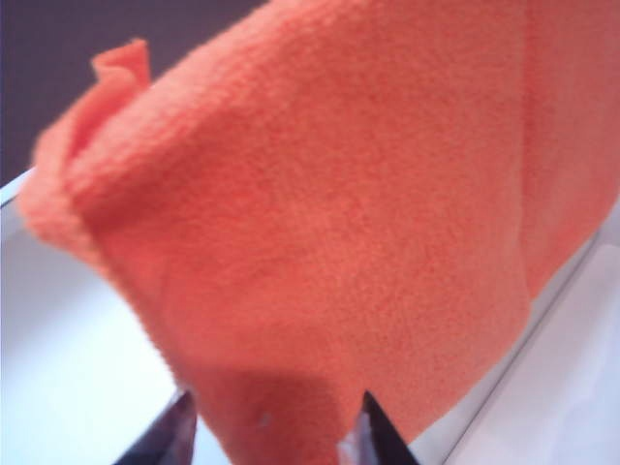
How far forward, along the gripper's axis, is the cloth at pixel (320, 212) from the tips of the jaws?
Something like 0.026 metres.
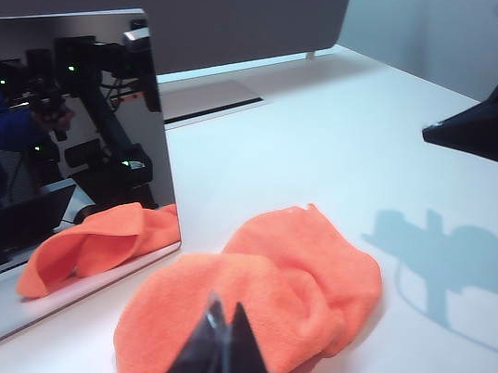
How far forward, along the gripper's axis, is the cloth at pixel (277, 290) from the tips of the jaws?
Something like 0.176 metres.
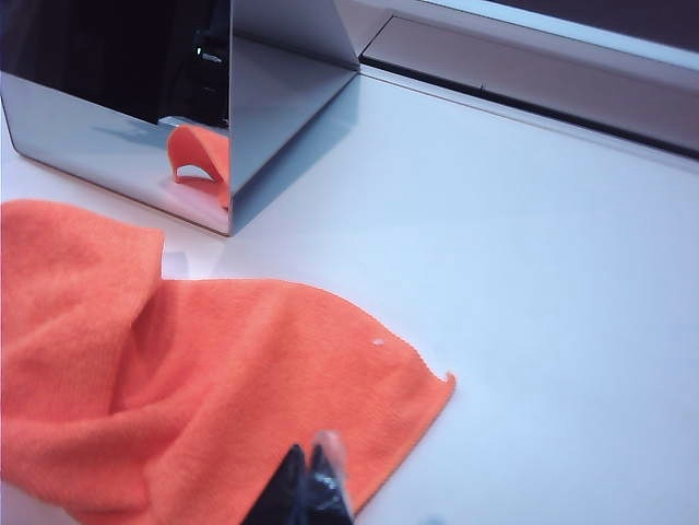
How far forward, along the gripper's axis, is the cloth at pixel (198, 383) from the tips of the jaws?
Something like 0.131 metres.
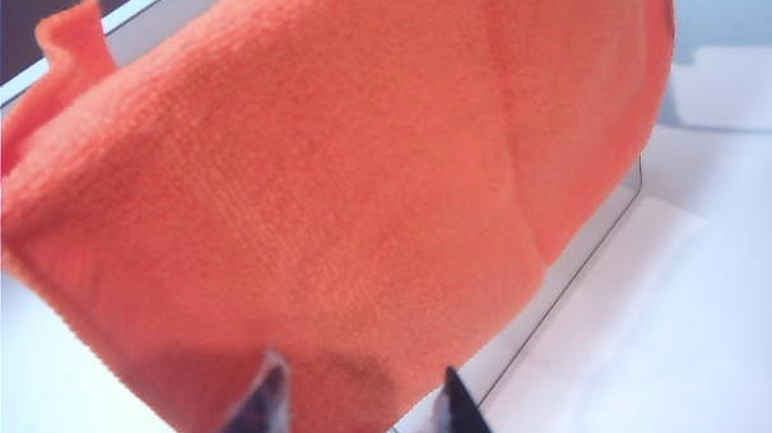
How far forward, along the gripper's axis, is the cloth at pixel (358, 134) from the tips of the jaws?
Something like 0.067 metres.
